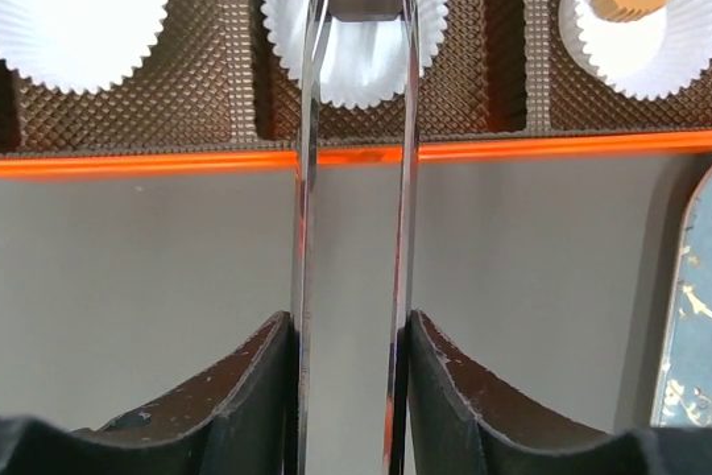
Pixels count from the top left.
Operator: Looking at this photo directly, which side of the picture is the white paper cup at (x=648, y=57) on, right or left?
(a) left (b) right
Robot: b
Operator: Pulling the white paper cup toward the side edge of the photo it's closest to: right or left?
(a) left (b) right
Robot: b
